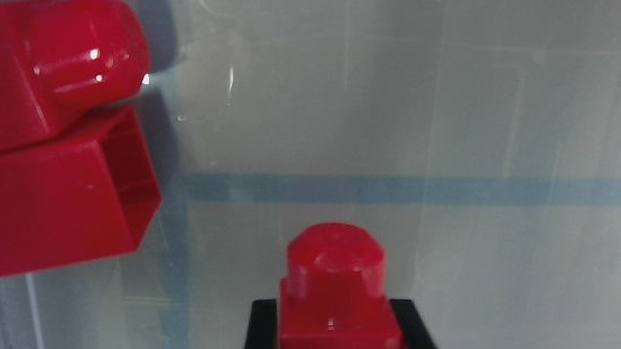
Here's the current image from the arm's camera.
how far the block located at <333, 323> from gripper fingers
Roughly 2.6 centimetres.
